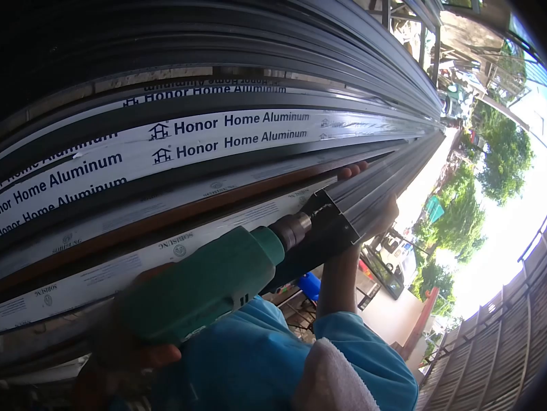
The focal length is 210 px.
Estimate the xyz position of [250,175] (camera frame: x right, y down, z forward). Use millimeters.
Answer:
(-30, -40, 280)

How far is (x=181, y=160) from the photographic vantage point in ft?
0.635

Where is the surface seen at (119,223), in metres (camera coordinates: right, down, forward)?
(-0.160, 0.018, 0.177)

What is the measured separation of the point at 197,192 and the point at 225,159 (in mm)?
55

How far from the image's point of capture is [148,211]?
0.200 metres

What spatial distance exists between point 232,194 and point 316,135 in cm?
15.7

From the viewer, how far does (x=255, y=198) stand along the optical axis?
0.936ft

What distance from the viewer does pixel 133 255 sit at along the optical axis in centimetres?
19.8

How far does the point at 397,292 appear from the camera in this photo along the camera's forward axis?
436.6cm

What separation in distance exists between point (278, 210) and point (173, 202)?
146mm

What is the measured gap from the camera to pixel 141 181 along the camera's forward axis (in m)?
0.180

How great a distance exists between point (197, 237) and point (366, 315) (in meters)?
4.365

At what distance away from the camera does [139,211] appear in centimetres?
19.7

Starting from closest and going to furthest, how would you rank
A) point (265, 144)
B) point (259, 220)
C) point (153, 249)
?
point (153, 249), point (265, 144), point (259, 220)

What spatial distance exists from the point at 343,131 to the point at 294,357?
1.167ft

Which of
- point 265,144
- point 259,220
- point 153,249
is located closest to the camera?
point 153,249

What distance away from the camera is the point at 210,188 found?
251 mm

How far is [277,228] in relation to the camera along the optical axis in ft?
0.683

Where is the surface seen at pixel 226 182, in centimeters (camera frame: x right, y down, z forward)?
(-6.0, -3.0, 26.3)

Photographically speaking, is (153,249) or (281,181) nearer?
(153,249)

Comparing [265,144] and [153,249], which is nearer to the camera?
[153,249]

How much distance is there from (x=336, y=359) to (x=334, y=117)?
324 mm
